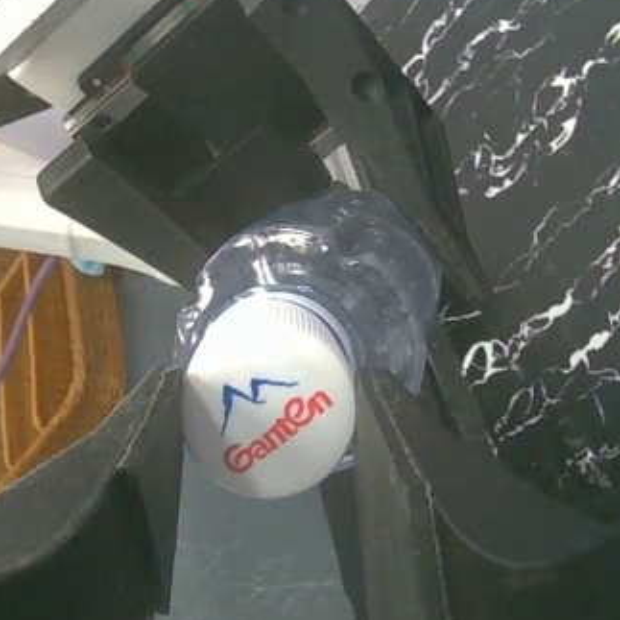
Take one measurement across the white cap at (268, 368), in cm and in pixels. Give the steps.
Actual span ≈ 3.5 cm
Opposite edges: (268, 292), (268, 498)
Span in the image = 498 - 292 = 206 px
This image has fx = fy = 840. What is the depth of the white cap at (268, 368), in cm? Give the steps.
Depth = focal length * actual span / span in the image = 840 * 3.5 / 206 = 14.3 cm
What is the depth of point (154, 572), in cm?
10.9
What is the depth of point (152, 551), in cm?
10.6
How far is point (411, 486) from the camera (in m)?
0.088
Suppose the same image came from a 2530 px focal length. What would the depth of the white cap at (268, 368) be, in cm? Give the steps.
Depth = focal length * actual span / span in the image = 2530 * 3.5 / 206 = 43.0 cm
